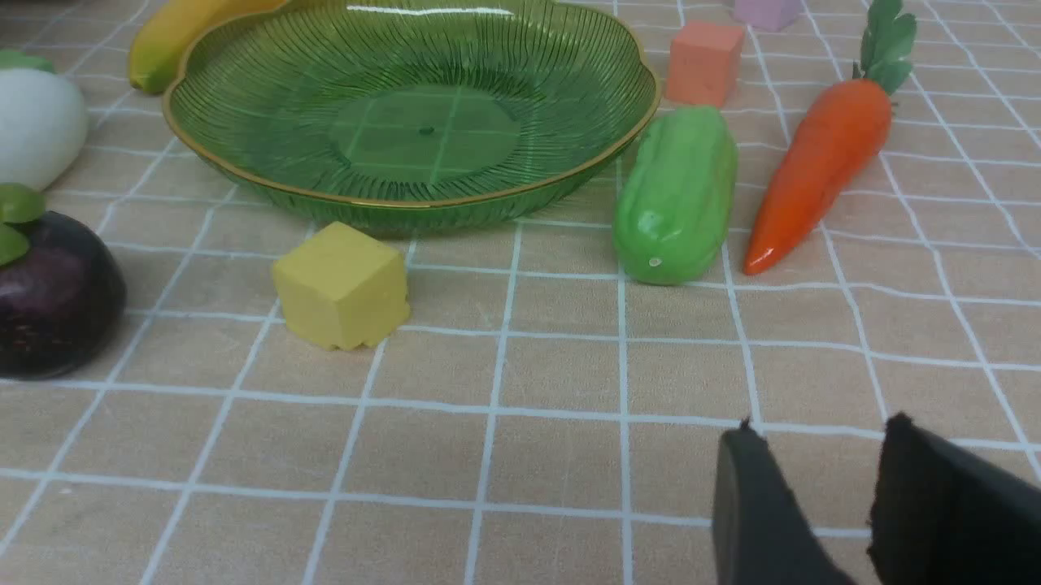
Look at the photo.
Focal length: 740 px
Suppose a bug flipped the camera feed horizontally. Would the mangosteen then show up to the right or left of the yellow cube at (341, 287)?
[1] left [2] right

2

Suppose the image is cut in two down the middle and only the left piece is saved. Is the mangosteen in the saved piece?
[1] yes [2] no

1

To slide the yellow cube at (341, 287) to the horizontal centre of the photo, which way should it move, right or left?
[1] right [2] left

1

